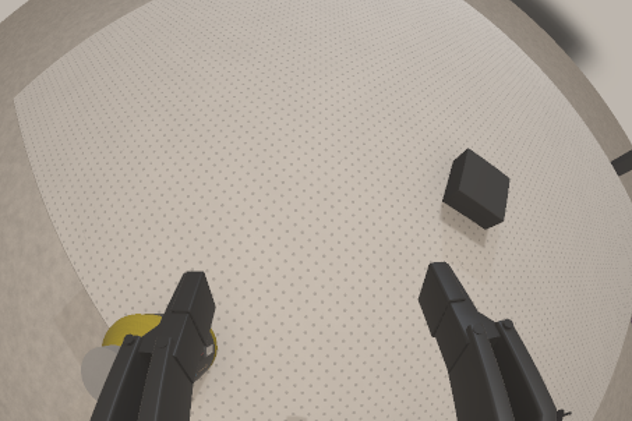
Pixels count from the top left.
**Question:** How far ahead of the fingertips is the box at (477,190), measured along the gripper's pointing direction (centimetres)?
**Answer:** 17.8 cm

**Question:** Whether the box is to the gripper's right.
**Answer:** Yep

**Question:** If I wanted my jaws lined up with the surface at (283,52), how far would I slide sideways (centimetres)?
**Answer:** 2.9 cm to the left

